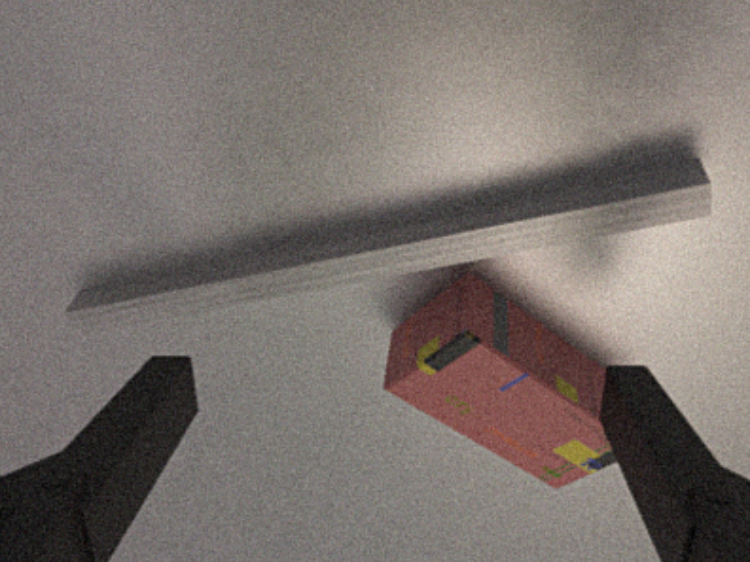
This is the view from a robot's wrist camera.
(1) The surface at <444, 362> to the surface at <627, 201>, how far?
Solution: 2.1 in
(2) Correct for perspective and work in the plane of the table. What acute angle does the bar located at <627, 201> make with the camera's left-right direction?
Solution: 21°
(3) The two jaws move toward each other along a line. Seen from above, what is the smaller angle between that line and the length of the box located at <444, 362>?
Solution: 40°
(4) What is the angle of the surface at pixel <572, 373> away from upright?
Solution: 0°
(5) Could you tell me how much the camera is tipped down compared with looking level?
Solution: 47°
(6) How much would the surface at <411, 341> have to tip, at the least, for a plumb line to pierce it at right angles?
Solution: 90°
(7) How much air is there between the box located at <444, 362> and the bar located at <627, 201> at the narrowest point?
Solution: 0.4 in
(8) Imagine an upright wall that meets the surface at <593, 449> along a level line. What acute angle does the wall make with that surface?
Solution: 90°
